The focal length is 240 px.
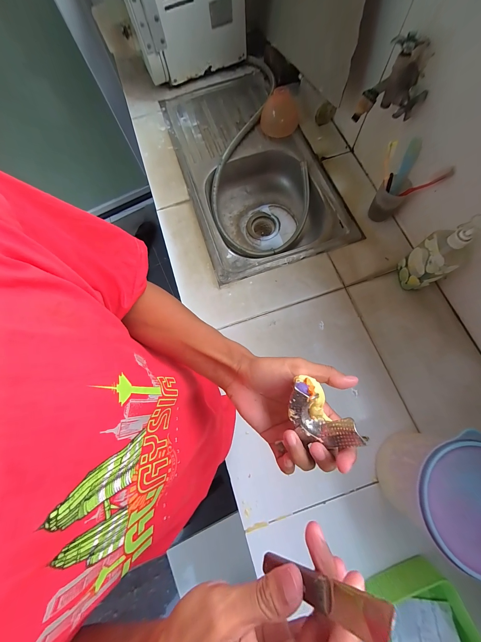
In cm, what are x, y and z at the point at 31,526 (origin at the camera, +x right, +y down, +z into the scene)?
(-11.2, 11.0, 12.7)

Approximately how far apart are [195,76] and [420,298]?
98.1 cm

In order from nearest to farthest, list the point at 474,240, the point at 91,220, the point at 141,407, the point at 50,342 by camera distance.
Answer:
the point at 50,342
the point at 141,407
the point at 91,220
the point at 474,240

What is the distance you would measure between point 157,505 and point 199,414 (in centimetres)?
11.8

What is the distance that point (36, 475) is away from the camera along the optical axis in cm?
13.2

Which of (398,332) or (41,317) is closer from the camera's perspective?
(41,317)

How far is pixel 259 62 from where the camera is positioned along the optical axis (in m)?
0.80

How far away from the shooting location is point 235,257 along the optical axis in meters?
0.63

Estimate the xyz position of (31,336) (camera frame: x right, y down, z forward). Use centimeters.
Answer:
(-13.0, 1.0, 14.7)

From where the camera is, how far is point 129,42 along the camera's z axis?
2.493 feet

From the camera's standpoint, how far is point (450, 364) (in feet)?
1.68

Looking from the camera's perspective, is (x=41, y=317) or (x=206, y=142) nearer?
(x=41, y=317)

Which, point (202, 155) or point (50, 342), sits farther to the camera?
point (202, 155)

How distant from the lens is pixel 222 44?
75.0cm

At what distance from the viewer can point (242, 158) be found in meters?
0.73

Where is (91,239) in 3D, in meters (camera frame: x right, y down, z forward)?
(-0.160, -0.087, 0.254)

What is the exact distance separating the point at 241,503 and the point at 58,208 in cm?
55.2

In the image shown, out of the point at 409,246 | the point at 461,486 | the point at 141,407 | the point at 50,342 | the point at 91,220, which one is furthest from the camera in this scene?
the point at 409,246

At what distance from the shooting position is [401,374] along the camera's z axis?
20.41 inches

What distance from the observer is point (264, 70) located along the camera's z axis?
31.41 inches

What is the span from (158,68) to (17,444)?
41.44 inches

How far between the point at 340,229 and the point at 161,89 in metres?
0.78
